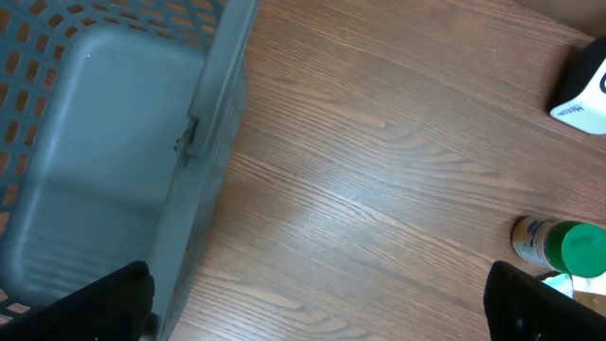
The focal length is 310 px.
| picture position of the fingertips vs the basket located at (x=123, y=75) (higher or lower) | lower |
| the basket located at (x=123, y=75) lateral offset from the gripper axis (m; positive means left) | +0.241 |
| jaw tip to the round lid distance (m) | 0.435 |
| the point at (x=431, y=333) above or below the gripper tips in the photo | below |
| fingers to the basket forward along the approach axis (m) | 0.350 |
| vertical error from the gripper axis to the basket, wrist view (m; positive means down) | -0.008 |
